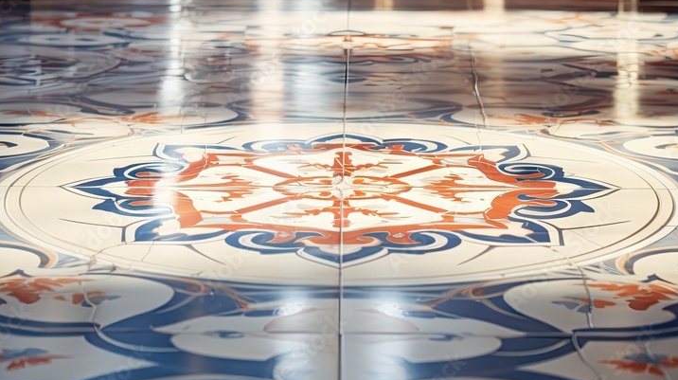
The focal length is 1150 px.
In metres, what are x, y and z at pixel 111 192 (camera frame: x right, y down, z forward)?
(-0.49, 0.01, 2.47)

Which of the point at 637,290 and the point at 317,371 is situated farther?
the point at 637,290

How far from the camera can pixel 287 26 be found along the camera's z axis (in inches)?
196

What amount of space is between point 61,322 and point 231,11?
3.86 metres

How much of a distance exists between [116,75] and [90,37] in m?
0.90

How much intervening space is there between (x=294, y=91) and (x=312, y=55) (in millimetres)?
692

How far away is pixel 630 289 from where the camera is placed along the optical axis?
190 centimetres

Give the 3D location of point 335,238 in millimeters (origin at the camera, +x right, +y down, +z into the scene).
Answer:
(-6, 91, 2173)

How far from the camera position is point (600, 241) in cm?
216

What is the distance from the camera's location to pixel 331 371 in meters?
1.58

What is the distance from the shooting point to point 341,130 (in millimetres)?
3073

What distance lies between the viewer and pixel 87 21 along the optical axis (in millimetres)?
5141

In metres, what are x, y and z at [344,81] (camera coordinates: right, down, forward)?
(0.02, -0.35, 3.73)

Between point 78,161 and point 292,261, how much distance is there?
35.4 inches

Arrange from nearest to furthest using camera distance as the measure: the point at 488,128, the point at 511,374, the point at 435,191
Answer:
1. the point at 511,374
2. the point at 435,191
3. the point at 488,128

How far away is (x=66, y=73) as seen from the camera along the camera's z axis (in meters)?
3.88

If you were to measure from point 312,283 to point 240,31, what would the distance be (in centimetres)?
306

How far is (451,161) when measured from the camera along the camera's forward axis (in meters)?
2.75

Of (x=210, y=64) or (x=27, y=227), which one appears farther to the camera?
(x=210, y=64)

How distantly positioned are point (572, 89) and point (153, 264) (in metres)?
2.00

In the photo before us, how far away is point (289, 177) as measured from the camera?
2592mm

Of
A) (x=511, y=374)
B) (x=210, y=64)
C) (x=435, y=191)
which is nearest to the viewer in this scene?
(x=511, y=374)

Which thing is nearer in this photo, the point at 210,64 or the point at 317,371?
the point at 317,371
